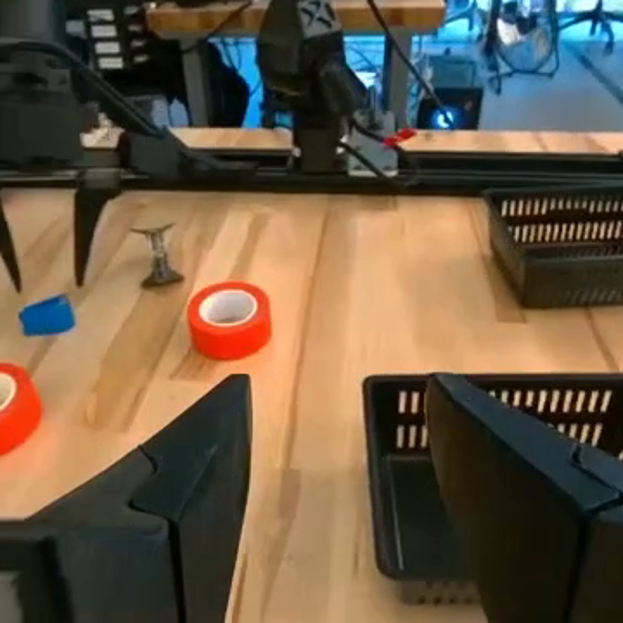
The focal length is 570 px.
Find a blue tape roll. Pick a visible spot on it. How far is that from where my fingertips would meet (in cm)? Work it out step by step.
Where the fingertips would meet: pixel (353, 404), depth ≈ 10.9 cm
Blue tape roll: pixel (45, 317), depth ≈ 42.2 cm
Forward = object depth - fingertip depth = 42.2 - 10.9 = 31.3 cm
Right of the fingertips ≈ -20.0 cm
Down from the fingertips ≈ -1.2 cm
Total distance = √(forward² + right² + down²) = √(31.3² + (-20.0)² + (-1.2)²) = 37.2 cm
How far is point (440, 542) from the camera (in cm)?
28.3
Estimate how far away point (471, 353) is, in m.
0.396
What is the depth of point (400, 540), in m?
0.285
